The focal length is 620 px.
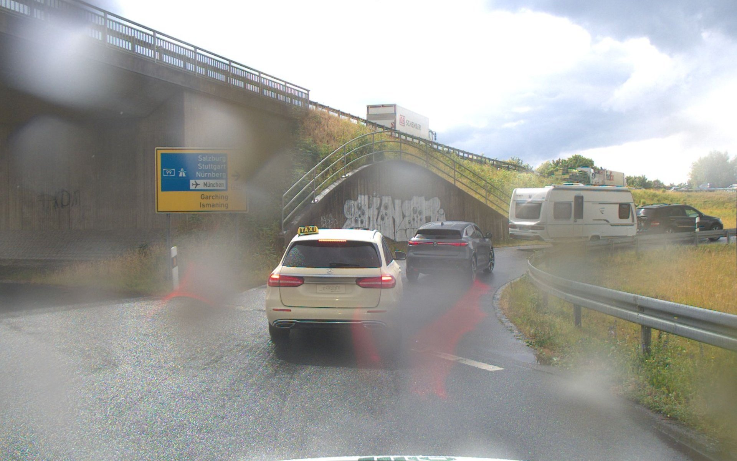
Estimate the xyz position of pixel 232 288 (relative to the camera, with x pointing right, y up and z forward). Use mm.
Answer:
(-3374, -1394, 14658)

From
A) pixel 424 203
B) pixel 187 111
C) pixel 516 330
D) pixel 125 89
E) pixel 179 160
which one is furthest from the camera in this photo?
pixel 424 203

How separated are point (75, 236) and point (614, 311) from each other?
879 inches

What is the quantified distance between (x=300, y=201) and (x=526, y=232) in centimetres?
949

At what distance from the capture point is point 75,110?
21.6 m

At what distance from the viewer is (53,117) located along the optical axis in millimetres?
23627

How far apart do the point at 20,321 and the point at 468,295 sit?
975 centimetres

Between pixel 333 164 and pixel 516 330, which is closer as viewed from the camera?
pixel 516 330

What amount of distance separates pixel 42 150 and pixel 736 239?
2946 cm

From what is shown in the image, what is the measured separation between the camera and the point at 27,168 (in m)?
25.7

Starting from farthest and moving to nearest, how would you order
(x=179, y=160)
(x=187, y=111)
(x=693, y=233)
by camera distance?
(x=693, y=233), (x=187, y=111), (x=179, y=160)

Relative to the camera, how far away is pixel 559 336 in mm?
8309

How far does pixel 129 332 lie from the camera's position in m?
17.0

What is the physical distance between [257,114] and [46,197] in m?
9.18

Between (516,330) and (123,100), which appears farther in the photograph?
(123,100)

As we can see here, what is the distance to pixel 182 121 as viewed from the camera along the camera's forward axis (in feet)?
75.1

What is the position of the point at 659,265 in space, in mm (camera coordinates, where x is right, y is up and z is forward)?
(8828, -1146, 19186)

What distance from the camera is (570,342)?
7.89 meters

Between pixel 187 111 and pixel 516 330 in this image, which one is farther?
pixel 187 111

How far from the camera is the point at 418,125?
170ft

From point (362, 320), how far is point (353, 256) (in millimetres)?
747

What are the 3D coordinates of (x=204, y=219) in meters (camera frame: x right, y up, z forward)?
(-5.96, 0.23, 21.67)

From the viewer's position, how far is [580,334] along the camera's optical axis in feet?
27.4
